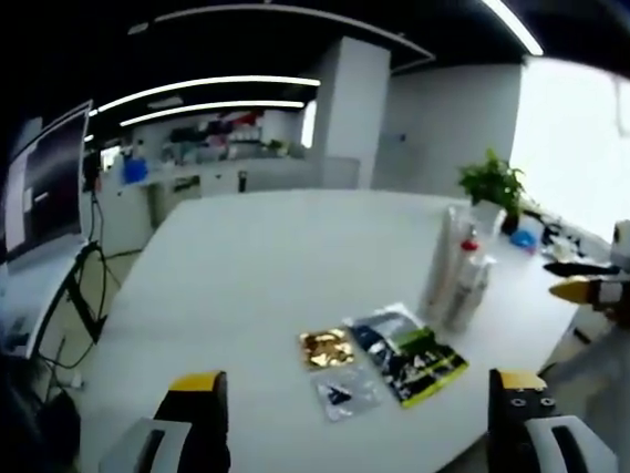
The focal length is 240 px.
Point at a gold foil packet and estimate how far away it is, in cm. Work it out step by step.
Location: (326, 348)
Edge pixels: (304, 352), (351, 344)
Apparent size = √((351 - 304)² + (352 - 344)²) = 48 px
True size ≈ 6.3 cm
Distance = focal length · true size / apparent size = 240 · 6.3 / 48 = 31.5 cm
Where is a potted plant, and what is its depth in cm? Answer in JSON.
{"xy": [494, 187], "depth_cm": 85.2}
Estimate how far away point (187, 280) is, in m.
0.37
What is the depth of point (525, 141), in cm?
158.0
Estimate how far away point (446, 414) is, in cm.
21.6
